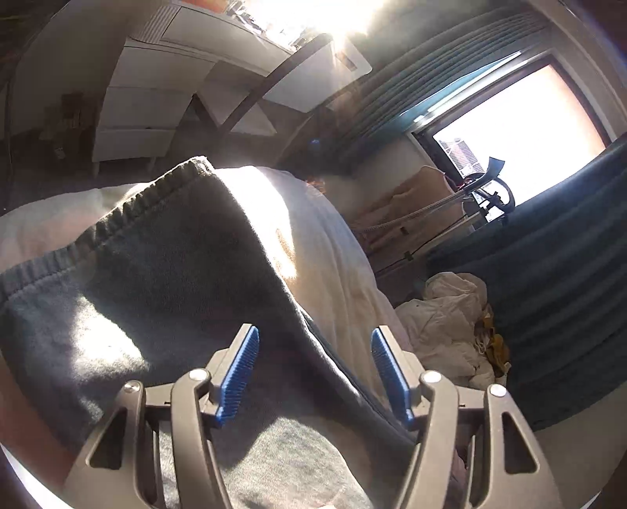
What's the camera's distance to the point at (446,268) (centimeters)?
115 centimeters
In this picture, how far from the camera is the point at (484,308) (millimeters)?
985 millimeters
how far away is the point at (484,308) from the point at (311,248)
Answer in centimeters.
114 centimeters
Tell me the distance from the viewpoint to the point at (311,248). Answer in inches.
12 inches
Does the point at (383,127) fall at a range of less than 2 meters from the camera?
yes
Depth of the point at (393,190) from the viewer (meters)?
1.16 meters
